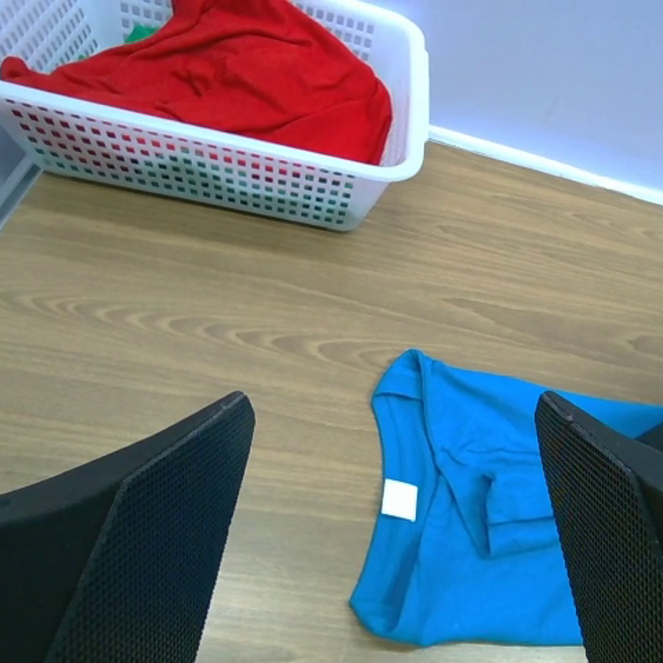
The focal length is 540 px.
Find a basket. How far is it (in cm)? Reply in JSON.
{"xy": [73, 138], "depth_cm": 40.0}
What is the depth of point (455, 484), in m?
0.39
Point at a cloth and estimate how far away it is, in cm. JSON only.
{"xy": [249, 68], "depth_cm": 50.0}
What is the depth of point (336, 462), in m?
0.38
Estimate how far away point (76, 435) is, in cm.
34.5
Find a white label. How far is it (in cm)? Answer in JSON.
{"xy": [399, 496], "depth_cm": 37.3}
